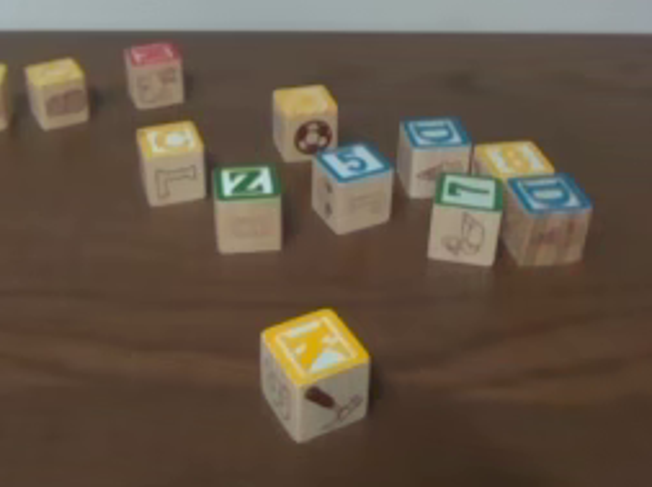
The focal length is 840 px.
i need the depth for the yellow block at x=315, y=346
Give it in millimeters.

300 mm, roughly.

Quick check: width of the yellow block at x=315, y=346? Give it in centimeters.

About 2.9 cm, judging by the image.

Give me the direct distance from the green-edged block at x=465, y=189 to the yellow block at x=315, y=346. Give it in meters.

Looks like 0.123 m.

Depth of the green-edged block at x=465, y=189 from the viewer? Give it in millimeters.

Roughly 382 mm.

